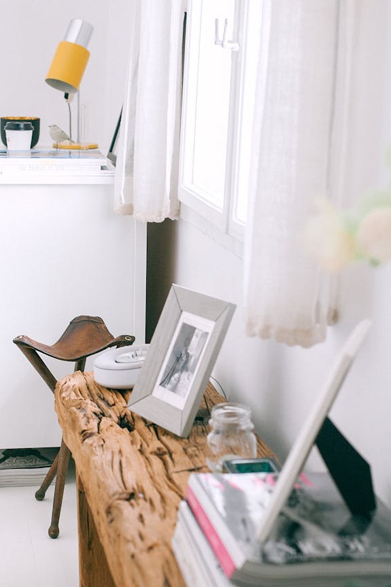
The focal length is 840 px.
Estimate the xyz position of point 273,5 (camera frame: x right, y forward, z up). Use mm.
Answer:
(109, 1155, 403)

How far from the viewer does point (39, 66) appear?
13.1ft

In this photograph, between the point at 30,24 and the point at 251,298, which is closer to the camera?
the point at 251,298

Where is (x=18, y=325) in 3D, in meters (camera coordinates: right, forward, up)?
(-0.56, 2.65, -0.10)

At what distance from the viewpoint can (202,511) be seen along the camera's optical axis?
102 centimetres

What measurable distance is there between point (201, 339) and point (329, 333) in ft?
1.08

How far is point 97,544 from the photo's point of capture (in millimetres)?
1839

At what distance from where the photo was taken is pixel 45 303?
2.67 m

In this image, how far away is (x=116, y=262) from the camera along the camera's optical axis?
8.90ft

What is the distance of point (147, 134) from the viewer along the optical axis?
233 centimetres

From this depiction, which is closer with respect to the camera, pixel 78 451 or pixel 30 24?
pixel 78 451

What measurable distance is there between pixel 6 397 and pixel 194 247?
81 cm

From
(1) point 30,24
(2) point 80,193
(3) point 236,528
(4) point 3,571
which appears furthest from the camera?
(1) point 30,24

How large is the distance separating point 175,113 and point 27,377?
0.98 metres

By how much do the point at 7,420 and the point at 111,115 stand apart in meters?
1.80

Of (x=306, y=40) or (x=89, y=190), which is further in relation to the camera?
(x=89, y=190)

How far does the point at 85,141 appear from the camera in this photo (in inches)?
162

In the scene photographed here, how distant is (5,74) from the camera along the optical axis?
157 inches

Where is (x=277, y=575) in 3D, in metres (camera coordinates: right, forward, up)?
(0.09, 0.88, -0.30)

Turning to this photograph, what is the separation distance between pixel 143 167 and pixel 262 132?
1182 mm

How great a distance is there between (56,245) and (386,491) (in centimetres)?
170

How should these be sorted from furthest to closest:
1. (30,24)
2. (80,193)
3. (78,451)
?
(30,24)
(80,193)
(78,451)

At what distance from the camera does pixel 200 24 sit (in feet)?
7.41
